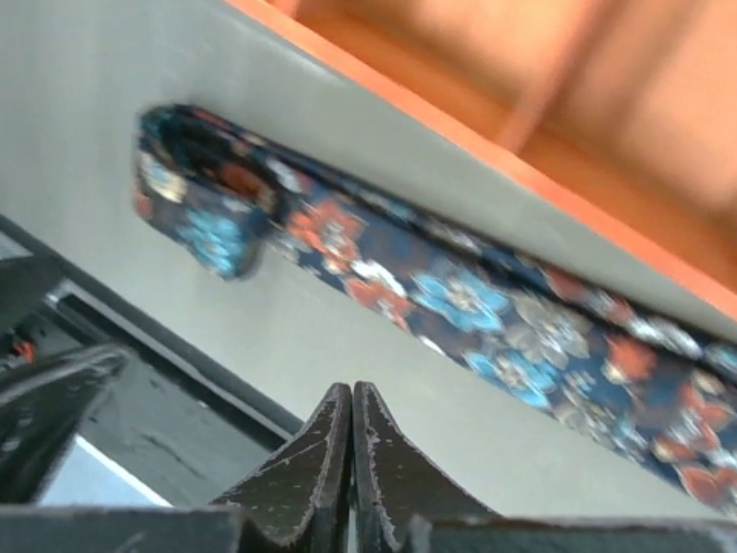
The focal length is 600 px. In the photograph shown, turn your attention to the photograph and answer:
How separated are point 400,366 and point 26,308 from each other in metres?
0.172

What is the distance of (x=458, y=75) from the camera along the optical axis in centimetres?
22.2

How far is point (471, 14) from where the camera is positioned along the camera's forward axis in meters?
0.215

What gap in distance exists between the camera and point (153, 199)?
26.7cm

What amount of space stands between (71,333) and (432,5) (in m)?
0.317

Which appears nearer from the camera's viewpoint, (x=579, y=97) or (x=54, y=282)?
(x=579, y=97)

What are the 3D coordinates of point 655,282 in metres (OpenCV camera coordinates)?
(0.108, 0.002, 0.225)

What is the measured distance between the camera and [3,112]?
35.2 centimetres

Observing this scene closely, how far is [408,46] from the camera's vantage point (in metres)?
0.224

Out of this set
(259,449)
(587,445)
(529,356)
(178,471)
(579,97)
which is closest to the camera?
(579,97)

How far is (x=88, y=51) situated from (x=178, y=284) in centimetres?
12.7

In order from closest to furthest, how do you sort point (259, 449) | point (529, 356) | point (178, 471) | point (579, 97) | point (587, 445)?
point (579, 97) → point (529, 356) → point (587, 445) → point (259, 449) → point (178, 471)

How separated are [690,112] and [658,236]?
0.048 m

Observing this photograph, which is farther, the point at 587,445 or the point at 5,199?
the point at 5,199

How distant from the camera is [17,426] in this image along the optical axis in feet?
0.688

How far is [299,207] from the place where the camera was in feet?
0.874

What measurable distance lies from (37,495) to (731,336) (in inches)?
10.57

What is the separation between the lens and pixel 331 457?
0.308ft

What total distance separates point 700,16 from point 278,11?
0.428ft

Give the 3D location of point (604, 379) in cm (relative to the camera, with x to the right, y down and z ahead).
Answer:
(9.3, 4.1, 23.4)

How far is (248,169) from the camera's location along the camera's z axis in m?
0.275

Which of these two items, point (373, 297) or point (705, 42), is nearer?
point (705, 42)

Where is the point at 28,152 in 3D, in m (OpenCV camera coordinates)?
(-0.201, -0.073, 0.356)
